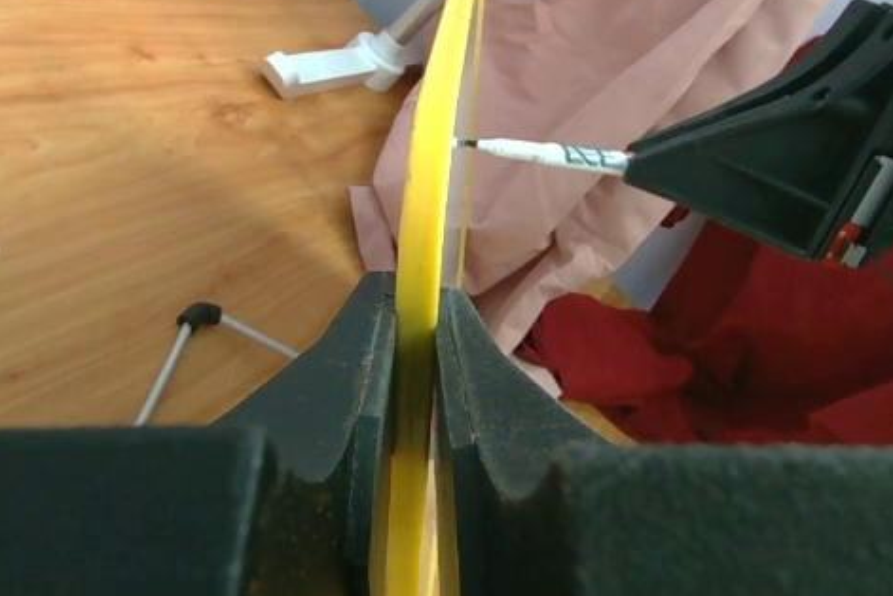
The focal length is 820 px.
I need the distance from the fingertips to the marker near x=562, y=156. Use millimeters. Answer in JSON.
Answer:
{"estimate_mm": 210}
